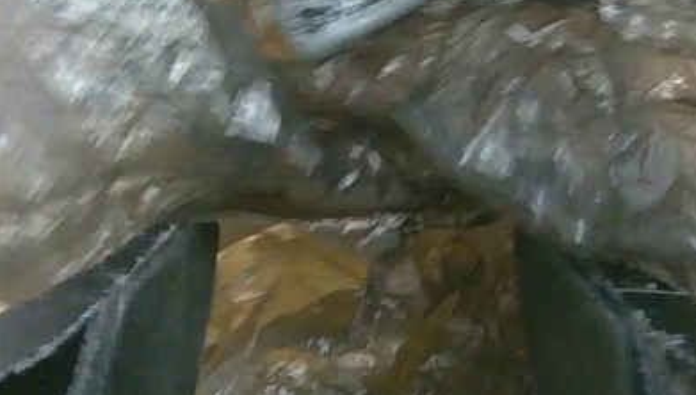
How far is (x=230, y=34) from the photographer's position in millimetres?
132

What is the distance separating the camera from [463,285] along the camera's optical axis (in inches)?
5.86

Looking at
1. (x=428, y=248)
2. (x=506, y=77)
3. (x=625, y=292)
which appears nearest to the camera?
(x=625, y=292)

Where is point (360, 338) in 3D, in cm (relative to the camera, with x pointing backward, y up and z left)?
(-15.2, -2.7, -0.2)

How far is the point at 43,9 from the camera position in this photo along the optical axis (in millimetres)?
133

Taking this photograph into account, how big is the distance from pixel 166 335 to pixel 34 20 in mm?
61

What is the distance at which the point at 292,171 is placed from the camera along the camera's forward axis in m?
0.14

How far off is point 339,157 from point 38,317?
0.195 feet

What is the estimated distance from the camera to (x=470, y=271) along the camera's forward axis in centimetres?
14.9

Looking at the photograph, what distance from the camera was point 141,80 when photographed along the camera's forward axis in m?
0.13

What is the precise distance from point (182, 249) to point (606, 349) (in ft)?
0.21

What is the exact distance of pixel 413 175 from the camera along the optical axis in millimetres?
136

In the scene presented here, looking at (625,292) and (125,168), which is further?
(125,168)

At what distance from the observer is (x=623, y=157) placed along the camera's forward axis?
0.12 m

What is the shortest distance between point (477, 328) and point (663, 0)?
0.07 metres

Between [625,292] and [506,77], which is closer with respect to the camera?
[625,292]

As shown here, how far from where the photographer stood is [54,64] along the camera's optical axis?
0.13m

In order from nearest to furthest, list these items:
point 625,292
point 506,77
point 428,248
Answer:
point 625,292
point 506,77
point 428,248

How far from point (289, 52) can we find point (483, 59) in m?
0.03

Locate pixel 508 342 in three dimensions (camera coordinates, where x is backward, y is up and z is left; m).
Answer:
(-0.149, -0.027, -0.031)

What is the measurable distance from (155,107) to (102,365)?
5.4cm

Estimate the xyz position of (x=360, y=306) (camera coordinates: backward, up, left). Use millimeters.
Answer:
(-152, -21, -2)

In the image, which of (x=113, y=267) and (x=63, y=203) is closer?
(x=113, y=267)
